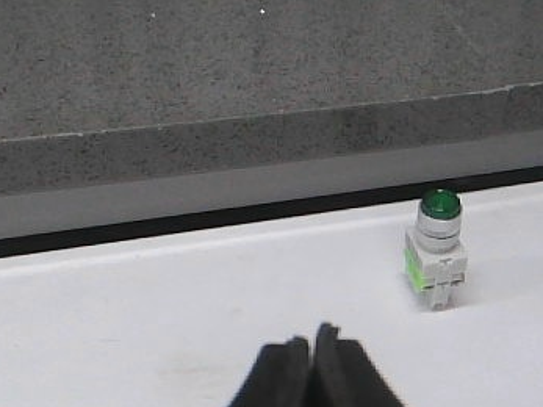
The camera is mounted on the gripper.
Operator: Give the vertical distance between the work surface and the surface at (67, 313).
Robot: Roughly 0.0in.
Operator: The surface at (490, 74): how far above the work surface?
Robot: Roughly 3.7in.
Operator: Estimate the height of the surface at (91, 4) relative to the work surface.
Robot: Roughly 3.6in.
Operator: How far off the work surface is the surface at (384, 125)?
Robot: Roughly 3.0in.
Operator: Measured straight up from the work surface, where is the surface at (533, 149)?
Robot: Roughly 1.4in.
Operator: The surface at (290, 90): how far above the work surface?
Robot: Roughly 3.7in.
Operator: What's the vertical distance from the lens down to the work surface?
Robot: Roughly 14.4in.
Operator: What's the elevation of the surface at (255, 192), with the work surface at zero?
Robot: Roughly 1.1in.
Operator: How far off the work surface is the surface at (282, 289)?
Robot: Roughly 0.0in.
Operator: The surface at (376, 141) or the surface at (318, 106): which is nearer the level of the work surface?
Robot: The surface at (376, 141).
